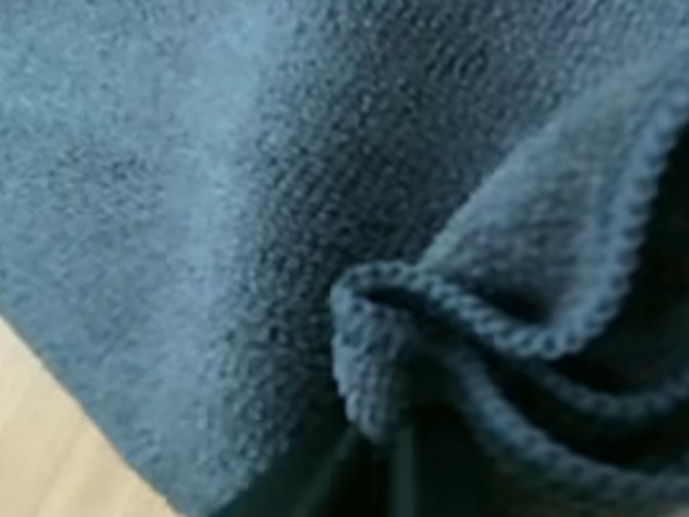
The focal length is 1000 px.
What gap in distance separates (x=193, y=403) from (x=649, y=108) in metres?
0.078

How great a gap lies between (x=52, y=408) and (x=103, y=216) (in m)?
0.047

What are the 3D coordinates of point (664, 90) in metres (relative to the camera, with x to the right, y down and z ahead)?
(0.036, -0.019, 0.107)

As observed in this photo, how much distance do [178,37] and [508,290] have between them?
0.082 metres

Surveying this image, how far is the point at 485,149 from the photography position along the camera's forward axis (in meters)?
0.136

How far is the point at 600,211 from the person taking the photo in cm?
11.1

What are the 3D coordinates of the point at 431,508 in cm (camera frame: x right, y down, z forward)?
(0.8, 2.2, 8.8)

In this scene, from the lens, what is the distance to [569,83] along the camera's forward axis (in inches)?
5.13

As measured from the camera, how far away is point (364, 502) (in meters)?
0.099

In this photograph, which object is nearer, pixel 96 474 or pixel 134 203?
pixel 134 203

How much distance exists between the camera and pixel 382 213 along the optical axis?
14.0 centimetres

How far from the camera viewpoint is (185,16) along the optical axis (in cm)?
17.0

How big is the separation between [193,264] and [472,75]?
0.051 meters

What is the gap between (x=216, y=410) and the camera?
144 mm

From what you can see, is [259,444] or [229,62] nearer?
[259,444]

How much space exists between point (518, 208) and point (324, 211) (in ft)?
0.108

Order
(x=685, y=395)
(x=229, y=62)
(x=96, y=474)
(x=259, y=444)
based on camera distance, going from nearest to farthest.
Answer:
(x=685, y=395) → (x=259, y=444) → (x=229, y=62) → (x=96, y=474)

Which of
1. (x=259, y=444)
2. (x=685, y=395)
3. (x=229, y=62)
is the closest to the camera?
(x=685, y=395)

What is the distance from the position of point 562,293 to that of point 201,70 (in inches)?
3.08

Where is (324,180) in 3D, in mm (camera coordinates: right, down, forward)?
(-2, -11, 141)

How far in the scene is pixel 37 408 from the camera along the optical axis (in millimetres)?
203

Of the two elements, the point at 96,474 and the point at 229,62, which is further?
the point at 96,474

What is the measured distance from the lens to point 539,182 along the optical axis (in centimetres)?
11.7
